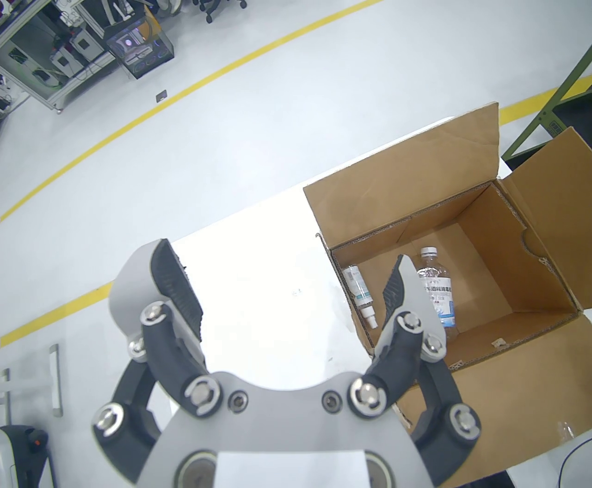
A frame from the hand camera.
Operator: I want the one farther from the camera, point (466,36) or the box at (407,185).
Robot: Point (466,36)
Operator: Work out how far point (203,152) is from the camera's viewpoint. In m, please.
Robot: ~1.60 meters
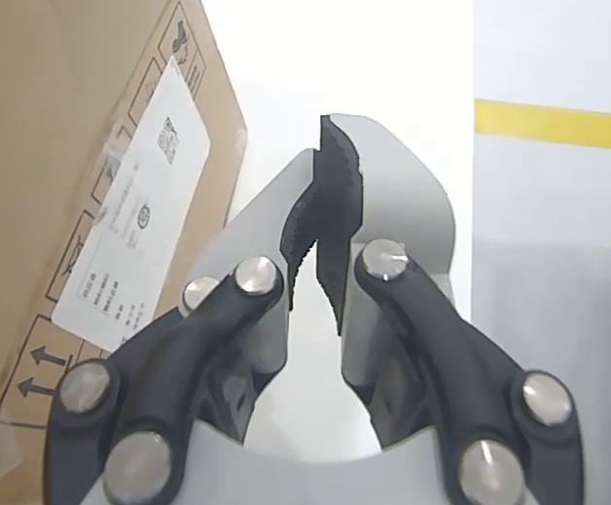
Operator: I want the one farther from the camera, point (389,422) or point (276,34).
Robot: Point (276,34)
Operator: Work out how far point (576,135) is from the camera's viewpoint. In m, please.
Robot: ~1.02 meters
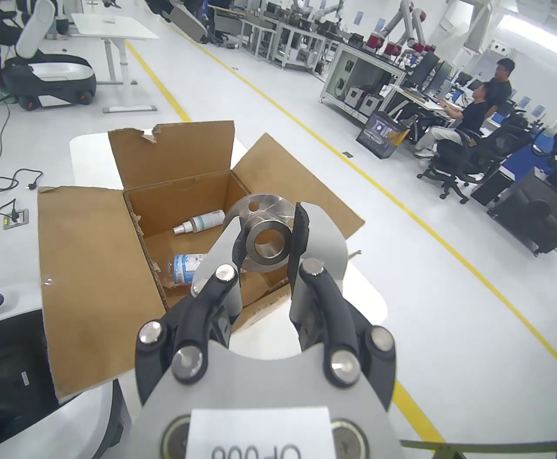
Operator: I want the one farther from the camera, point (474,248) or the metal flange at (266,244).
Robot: Point (474,248)
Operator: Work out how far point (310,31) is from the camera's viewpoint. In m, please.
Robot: ~4.31 meters
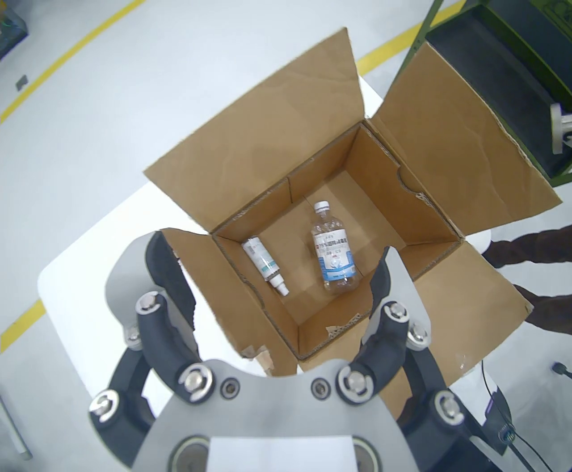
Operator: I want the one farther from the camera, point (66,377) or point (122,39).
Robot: Point (122,39)
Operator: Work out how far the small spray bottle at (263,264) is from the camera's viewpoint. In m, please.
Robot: ~0.43 meters
